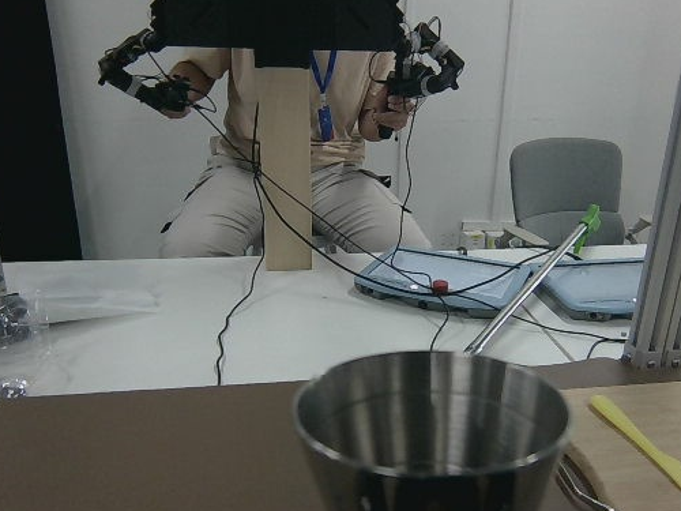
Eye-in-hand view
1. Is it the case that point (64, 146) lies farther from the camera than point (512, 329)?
yes
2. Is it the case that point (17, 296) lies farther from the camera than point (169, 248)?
no
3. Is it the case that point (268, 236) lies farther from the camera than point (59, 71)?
no
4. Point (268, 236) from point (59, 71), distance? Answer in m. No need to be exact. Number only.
1.5
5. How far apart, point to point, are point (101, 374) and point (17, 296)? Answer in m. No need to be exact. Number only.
0.2
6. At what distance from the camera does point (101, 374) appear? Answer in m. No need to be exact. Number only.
0.9
